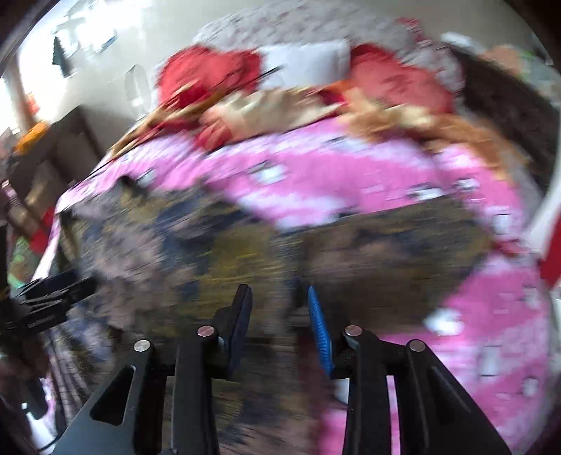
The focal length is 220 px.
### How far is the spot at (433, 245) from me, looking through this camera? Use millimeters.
~154 mm

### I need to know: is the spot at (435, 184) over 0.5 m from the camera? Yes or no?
No

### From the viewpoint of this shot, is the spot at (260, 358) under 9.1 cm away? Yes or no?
No

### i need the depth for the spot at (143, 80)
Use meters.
~0.85 m

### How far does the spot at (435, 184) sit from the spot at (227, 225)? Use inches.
~9 in

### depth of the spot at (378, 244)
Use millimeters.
~159 mm

